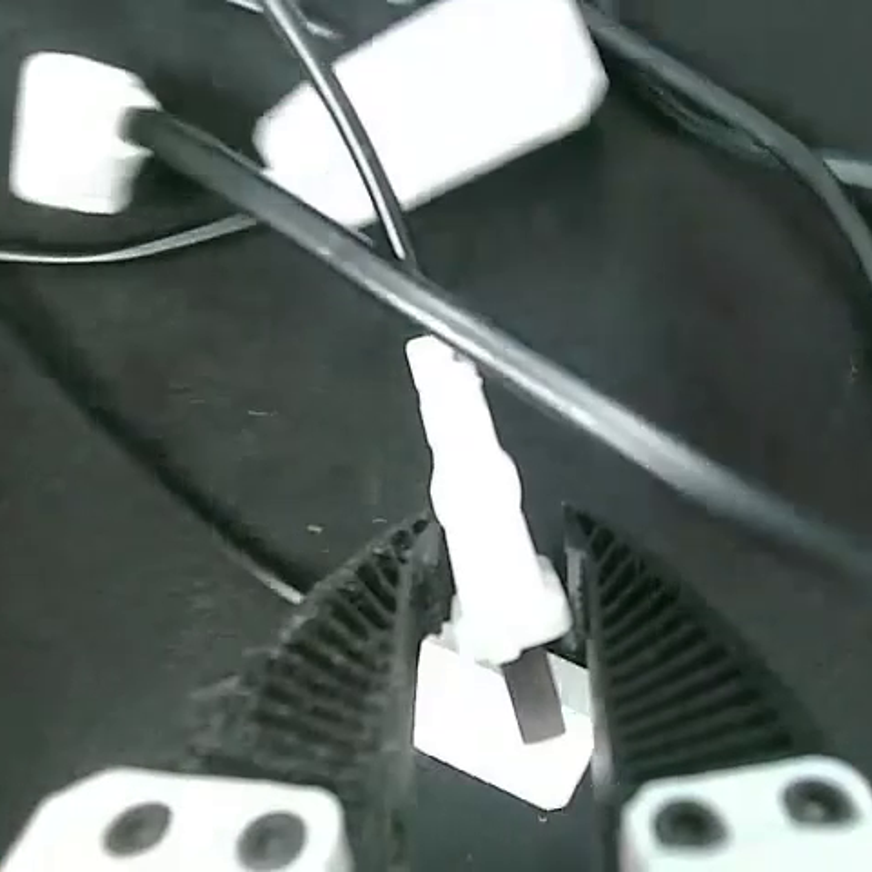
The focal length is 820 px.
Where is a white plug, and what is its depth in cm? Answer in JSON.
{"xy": [75, 162], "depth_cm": 13.6}
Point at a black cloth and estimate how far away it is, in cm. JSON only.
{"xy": [660, 264], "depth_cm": 16.2}
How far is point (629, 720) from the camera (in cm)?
8.9
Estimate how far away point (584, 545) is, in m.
0.124
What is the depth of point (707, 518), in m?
0.181
